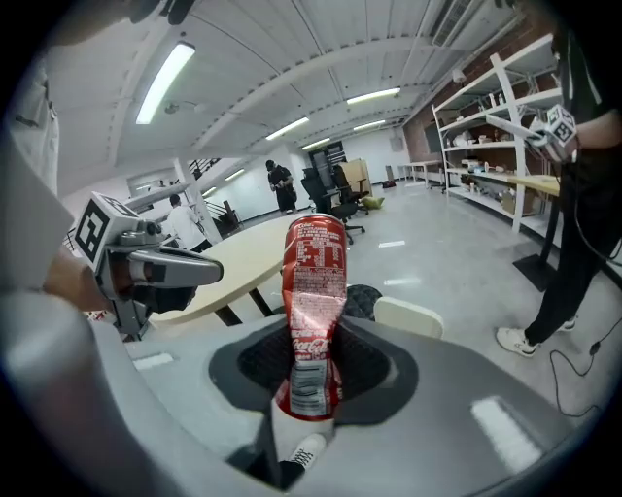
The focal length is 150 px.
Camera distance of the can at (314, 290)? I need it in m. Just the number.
0.10
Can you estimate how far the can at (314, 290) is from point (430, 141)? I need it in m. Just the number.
4.60
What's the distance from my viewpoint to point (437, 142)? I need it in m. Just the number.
2.35
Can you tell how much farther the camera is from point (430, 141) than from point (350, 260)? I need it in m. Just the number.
1.04
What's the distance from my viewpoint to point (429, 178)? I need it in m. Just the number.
3.87
